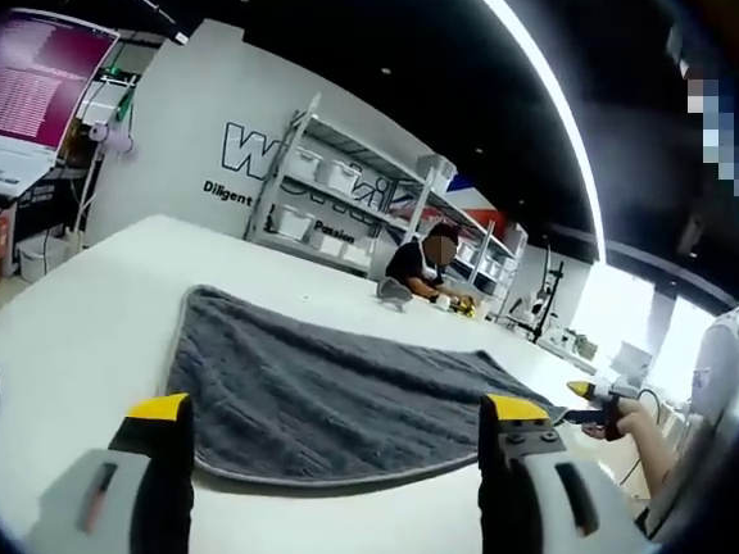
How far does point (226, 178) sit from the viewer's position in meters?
2.232

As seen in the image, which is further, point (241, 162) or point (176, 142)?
point (241, 162)

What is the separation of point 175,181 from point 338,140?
5.370 ft

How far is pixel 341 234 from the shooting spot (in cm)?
311.5

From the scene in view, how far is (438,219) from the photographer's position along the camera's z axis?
3.879 m

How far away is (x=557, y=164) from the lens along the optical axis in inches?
103.10

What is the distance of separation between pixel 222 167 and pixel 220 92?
0.786 meters

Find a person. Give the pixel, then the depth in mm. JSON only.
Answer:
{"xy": [412, 260], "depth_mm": 1770}

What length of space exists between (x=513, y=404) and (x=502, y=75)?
8.880ft

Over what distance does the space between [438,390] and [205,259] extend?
0.566 m

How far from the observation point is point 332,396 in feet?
0.869

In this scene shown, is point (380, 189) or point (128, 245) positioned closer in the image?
point (128, 245)

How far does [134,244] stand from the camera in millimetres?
413

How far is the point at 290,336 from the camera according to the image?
0.348 meters

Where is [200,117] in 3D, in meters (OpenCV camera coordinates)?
(-1.543, -1.511, 1.840)

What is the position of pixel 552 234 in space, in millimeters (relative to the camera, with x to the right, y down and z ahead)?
(3914, -894, 4751)

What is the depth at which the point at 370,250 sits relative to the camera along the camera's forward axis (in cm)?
273.5

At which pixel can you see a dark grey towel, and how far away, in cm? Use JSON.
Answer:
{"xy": [316, 395], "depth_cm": 25.4}

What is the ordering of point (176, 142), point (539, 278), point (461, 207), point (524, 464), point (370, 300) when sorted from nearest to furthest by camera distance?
1. point (524, 464)
2. point (370, 300)
3. point (176, 142)
4. point (461, 207)
5. point (539, 278)

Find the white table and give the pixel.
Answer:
(72,313)
